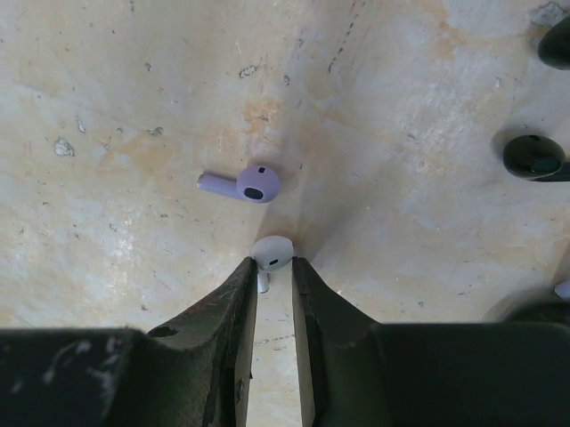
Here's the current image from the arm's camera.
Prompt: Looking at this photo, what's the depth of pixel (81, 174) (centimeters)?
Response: 14.7

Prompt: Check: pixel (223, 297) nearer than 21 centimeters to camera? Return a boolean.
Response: True

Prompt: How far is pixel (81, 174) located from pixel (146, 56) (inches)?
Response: 2.4

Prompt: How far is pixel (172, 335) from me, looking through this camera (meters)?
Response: 0.070

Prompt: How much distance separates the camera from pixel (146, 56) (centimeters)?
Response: 11.6

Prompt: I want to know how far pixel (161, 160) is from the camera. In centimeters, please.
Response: 13.6

